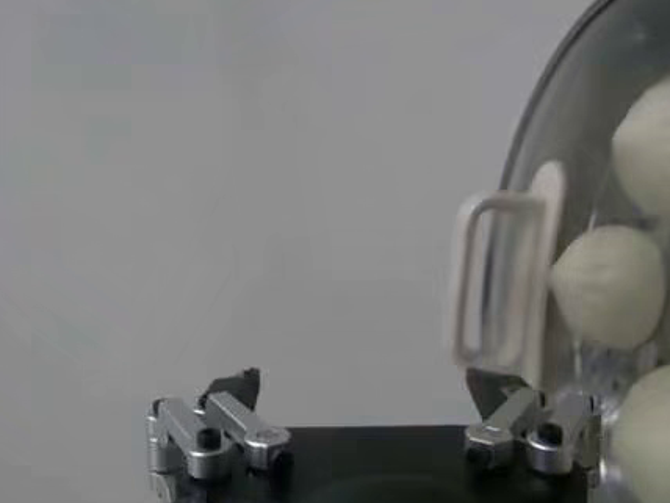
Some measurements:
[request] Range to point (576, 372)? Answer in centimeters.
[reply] Estimated at 36 centimeters.
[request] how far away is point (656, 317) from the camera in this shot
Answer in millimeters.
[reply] 288 millimeters or so.
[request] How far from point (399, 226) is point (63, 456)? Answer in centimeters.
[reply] Approximately 46 centimeters.
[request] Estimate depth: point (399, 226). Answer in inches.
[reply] Approximately 23 inches.
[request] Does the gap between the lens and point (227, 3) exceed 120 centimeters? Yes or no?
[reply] no
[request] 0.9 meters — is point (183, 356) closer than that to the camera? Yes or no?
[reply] yes
